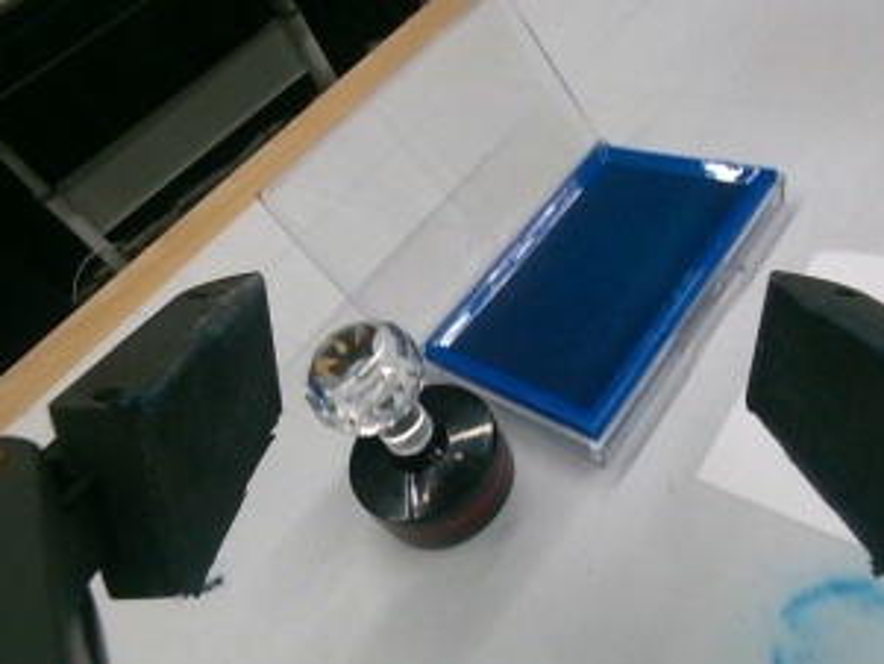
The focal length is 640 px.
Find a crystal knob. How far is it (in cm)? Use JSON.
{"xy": [365, 365], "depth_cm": 16.7}
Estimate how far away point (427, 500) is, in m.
0.200
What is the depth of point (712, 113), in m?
0.308
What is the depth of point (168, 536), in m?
0.072
